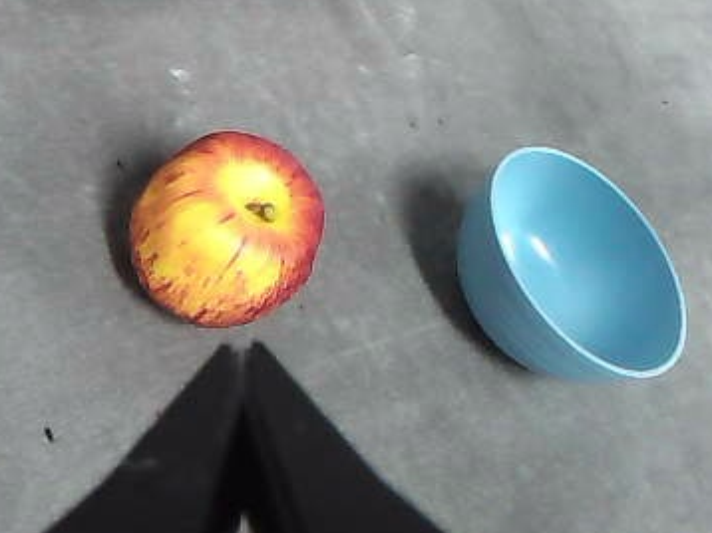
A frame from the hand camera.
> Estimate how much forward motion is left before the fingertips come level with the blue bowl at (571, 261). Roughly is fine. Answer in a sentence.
The forward distance from the fingertips along the gripper's axis to the blue bowl at (571, 261) is 0.33 m.
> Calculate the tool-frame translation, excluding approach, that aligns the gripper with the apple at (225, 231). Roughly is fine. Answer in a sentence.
In the tool frame, pointing the fingers straight at the apple at (225, 231) calls for a shift of 0.01 m to the left and 0.07 m down.
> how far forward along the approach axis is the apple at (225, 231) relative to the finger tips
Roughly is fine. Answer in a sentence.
Depth-wise, along the approach, the apple at (225, 231) lies in front of the fingers by 0.19 m.
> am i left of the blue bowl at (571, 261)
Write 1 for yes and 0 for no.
1
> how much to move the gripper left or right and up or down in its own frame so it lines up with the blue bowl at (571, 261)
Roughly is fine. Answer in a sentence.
Aligning the claw with the blue bowl at (571, 261) in the gripper's own frame takes 0.18 m to the right and 0.16 m down.
